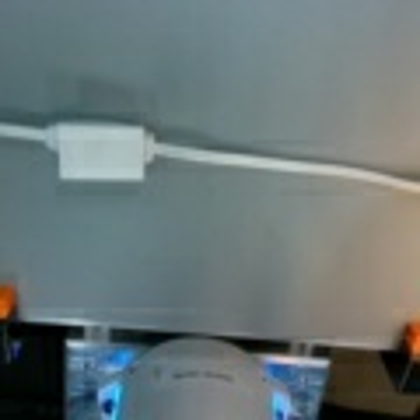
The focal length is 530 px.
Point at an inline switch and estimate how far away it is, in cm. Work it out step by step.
Position in the image: (99, 152)
Endpoints: (57, 152), (152, 152)
Size in the image = 152 − 57 = 95 px
True size ≈ 5.0 cm
Distance from the camera = focal length × true size / size in the image = 530 × 5.0 / 95 = 27.9 cm
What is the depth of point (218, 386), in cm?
45.3
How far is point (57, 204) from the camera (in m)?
0.321
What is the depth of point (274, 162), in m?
0.308
